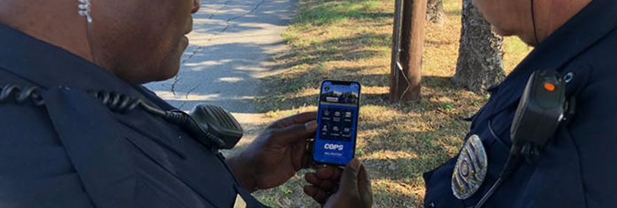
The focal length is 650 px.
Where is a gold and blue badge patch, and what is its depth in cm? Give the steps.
Pixel: (469, 168)
Opposite edges: (462, 199), (477, 135)
Span in pixels = sqrt((477 - 462)^2 + (199 - 135)^2) = 66 px
True span ≈ 8.2 cm
Depth = focal length * true span / span in pixels = 650 * 8.2 / 66 = 80.8 cm
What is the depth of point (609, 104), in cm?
63.7
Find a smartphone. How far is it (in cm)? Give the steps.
Pixel: (337, 123)
Opposite edges: (331, 164), (342, 81)
Span in pixels = sqrt((342 - 331)^2 + (164 - 81)^2) = 84 px
True span ≈ 13.2 cm
Depth = focal length * true span / span in pixels = 650 * 13.2 / 84 = 102.1 cm
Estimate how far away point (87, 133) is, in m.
0.60
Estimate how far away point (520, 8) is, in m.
0.78
